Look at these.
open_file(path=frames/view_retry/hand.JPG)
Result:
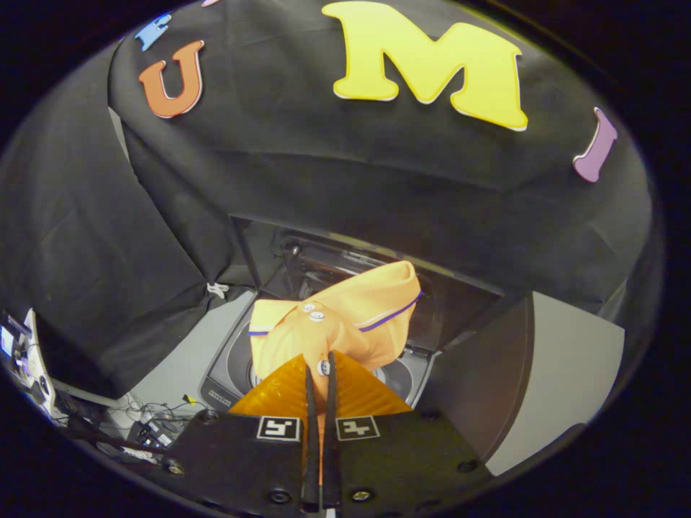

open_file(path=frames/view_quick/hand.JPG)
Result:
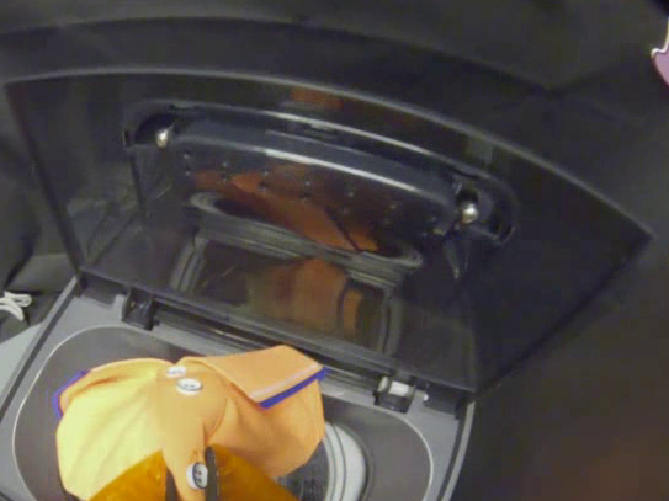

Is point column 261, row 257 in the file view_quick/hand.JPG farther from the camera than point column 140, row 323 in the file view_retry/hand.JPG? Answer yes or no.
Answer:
no
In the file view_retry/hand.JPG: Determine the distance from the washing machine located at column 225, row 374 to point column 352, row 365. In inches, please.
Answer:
13.4
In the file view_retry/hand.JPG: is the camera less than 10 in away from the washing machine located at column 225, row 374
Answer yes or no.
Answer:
no
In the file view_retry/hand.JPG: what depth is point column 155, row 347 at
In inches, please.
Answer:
34.9
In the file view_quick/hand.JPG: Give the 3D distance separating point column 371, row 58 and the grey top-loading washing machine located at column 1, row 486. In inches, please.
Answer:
23.5
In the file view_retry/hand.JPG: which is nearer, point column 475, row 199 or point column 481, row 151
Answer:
point column 481, row 151
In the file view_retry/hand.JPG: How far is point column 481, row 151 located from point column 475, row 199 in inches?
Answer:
5.5
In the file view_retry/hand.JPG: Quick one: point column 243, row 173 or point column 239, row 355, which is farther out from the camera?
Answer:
point column 243, row 173
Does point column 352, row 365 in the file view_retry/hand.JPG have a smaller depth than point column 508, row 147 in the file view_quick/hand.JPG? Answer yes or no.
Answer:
yes
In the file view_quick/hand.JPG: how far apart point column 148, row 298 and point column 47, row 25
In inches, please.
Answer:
18.2
